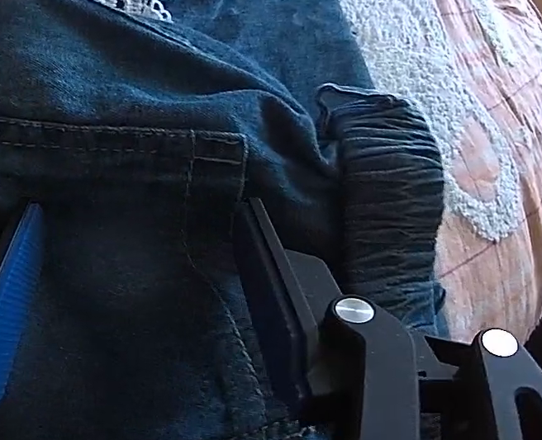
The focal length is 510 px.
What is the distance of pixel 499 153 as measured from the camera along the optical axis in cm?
31.6

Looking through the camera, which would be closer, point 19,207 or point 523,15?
point 19,207

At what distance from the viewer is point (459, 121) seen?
11.70 inches

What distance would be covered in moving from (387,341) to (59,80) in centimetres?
9.1

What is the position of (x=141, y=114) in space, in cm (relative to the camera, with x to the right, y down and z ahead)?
(-3.0, -2.5, 11.5)

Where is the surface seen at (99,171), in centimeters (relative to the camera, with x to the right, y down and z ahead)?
(-3.9, -1.1, 11.1)

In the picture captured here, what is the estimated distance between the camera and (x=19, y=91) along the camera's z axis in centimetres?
10.4

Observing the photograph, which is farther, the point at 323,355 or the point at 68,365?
the point at 68,365

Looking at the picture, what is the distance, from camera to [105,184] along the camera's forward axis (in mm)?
113

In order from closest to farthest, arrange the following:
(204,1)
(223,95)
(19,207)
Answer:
(19,207) → (223,95) → (204,1)

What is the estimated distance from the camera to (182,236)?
120mm

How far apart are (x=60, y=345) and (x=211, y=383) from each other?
0.116ft

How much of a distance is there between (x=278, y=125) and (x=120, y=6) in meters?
0.060

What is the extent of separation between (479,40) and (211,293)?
342mm

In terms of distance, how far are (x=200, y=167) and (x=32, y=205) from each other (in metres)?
0.040

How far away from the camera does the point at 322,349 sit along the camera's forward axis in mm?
82

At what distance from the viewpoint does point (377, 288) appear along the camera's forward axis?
138 millimetres

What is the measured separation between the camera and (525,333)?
0.305 m

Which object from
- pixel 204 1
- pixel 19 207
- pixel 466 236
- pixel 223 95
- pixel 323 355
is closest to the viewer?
pixel 323 355

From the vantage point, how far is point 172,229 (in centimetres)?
11.9

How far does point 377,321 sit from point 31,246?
0.232 ft

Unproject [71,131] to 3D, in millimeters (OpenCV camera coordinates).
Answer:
(-45, -19, 107)

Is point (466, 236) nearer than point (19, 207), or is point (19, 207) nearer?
point (19, 207)
